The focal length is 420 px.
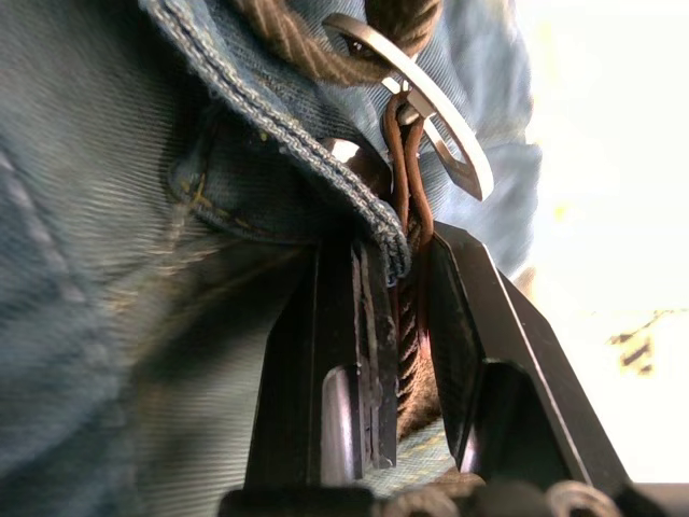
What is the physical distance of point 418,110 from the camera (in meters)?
0.085

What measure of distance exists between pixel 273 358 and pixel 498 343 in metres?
0.033

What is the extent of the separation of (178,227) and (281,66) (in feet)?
0.121

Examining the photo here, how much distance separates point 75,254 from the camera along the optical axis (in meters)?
0.067

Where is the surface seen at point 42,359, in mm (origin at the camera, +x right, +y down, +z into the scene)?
(-45, 16, 63)

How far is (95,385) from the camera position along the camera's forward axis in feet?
0.224

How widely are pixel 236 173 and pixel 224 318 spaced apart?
29 millimetres

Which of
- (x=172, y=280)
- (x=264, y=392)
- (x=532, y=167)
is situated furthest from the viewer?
(x=532, y=167)

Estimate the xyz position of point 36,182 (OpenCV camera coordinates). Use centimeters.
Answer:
(-4.6, -1.1, 6.3)

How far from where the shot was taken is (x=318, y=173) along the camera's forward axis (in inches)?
2.90

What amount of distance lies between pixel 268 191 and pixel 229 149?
1.1 centimetres

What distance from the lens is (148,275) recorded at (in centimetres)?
7.7

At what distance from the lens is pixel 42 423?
0.063 meters

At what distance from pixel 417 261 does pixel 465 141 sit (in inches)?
1.02

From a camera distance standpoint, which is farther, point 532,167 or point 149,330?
point 532,167

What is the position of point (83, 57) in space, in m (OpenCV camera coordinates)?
(-0.041, -0.031, 0.066)

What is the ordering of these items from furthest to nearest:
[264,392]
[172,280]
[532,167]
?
[532,167] > [172,280] > [264,392]

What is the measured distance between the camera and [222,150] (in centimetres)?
7.8

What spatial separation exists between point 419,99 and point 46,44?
6.3 centimetres

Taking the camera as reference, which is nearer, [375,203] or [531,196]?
[375,203]

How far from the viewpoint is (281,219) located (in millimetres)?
87

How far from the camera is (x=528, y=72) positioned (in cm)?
23.2
